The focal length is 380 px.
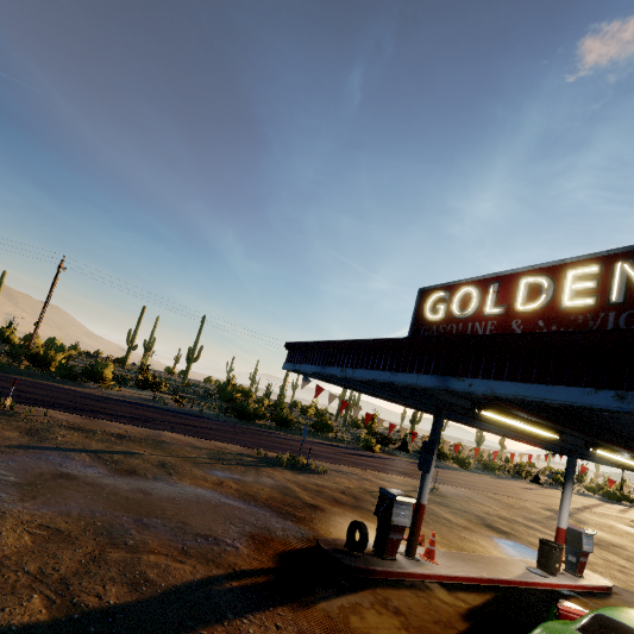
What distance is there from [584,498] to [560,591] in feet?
138

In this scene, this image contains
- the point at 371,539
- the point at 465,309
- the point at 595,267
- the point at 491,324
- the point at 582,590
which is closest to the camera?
the point at 595,267

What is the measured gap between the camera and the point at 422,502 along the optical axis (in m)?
9.69

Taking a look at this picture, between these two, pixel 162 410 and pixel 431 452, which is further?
pixel 162 410

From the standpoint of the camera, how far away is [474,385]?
5149mm

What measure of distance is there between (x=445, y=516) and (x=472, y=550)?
3.37m

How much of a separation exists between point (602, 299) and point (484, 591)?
7663 mm

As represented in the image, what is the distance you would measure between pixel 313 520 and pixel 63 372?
22.7m

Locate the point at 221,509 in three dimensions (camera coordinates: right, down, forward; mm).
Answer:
(-2491, 5063, 9541)

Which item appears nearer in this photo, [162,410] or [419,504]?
[419,504]

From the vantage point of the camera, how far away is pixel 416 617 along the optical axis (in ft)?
22.5

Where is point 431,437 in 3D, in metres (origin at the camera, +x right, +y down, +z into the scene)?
(3.04, 3.25, 10.13)

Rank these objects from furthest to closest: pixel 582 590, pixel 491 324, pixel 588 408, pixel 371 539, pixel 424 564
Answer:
pixel 582 590, pixel 371 539, pixel 424 564, pixel 491 324, pixel 588 408

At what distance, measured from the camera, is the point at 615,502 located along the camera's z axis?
52.1 metres

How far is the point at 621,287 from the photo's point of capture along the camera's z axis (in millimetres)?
6026

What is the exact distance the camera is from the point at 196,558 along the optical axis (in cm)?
671

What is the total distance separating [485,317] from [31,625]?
858cm

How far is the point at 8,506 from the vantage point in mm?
6642

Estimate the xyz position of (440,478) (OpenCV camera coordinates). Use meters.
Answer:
(8.63, 11.44, 26.40)

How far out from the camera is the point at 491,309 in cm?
792

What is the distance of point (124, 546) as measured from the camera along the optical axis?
6.41 metres

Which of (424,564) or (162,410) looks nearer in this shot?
(424,564)

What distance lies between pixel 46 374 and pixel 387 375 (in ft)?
83.7
